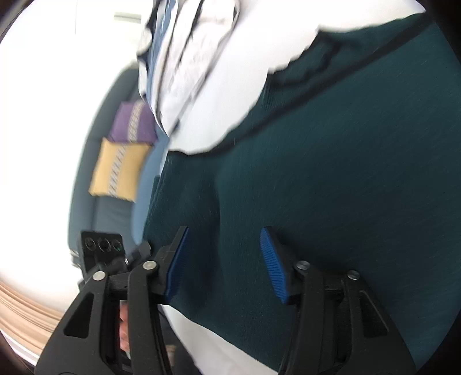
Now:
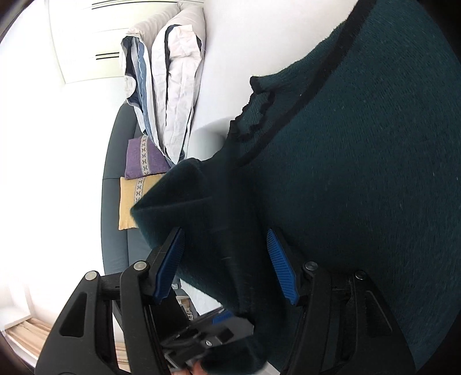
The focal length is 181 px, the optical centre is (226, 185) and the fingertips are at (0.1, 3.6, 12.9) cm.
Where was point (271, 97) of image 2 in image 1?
[336, 49]
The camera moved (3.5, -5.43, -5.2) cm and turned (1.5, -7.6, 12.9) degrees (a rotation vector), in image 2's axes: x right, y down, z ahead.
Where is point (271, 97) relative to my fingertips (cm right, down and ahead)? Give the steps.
Same point in image 1: (336, 49)
Lens distortion: too large to triangulate
Depth by eye: about 13.7 cm
Right of the camera: about 3.8 cm
Down from the camera: about -7.4 cm
From the fingertips = (right, down, depth) - fingertips = (3.8, -7.4, 13.7) - (0.1, 3.6, 12.9) = (3.7, -11.0, 0.8) cm
Would closing now pinch that exact spot? no
